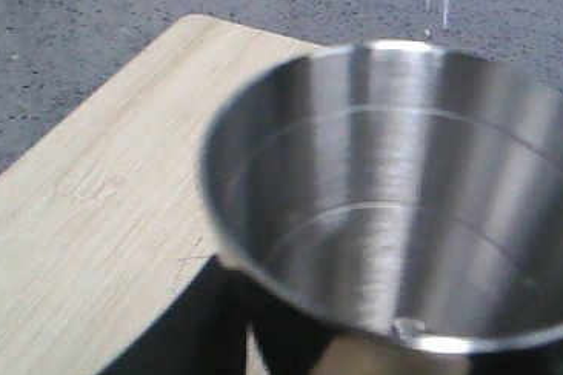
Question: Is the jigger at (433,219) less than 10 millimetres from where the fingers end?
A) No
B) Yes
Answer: A

